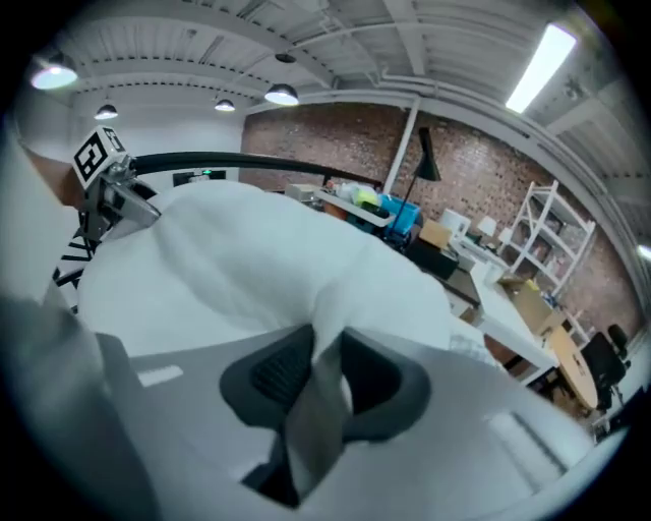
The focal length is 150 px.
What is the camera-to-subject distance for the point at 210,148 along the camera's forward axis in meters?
3.910

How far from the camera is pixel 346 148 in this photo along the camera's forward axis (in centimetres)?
271.0

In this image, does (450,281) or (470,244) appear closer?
(450,281)

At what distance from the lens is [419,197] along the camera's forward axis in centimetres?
224.0

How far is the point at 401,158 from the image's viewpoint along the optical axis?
2108 millimetres

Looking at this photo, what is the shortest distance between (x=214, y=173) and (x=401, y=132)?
6019 mm

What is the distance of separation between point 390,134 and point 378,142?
0.246 meters

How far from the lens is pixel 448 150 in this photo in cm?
173.2

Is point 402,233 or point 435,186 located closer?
point 402,233

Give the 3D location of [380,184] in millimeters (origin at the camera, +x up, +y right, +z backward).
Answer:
(1226, 948, -2525)

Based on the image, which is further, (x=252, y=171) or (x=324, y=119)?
(x=252, y=171)

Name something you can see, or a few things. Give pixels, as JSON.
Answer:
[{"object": "pillow", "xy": [254, 266]}]

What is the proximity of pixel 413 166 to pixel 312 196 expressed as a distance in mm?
2193

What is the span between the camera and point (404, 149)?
6.651ft

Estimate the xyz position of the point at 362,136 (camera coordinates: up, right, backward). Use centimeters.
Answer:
(220.3, 65.8, -245.6)

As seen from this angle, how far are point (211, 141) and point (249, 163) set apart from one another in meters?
5.770

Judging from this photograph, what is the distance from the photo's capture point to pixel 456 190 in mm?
1861

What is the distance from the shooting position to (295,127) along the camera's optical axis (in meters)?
3.226
